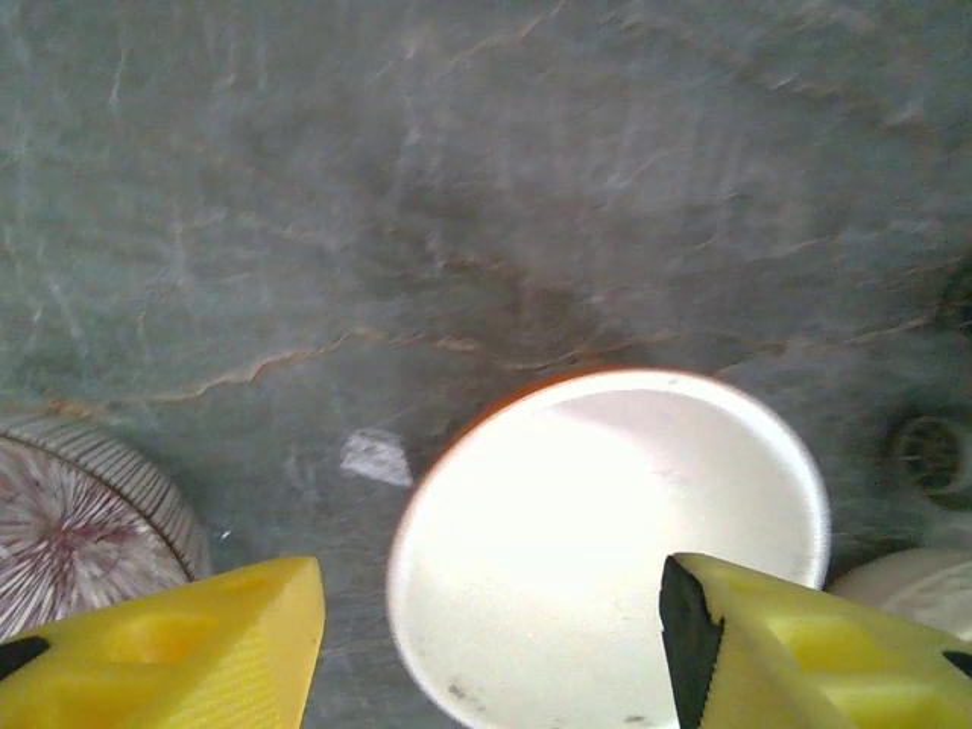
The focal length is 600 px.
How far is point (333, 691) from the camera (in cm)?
22.5
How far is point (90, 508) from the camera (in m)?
0.180
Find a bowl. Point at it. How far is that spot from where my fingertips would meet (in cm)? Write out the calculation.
Where the fingertips would meet: pixel (486, 587), depth: about 9.4 cm
Bowl: pixel (538, 532), depth: about 20.2 cm
Forward = object depth - fingertip depth = 20.2 - 9.4 = 10.8 cm
Right of the fingertips: about 1.9 cm
Down from the fingertips: about 2.2 cm
Distance = sqrt(forward^2 + right^2 + down^2) = sqrt(10.8^2 + 1.9^2 + 2.2^2) = 11.2 cm
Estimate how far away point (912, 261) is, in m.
0.198
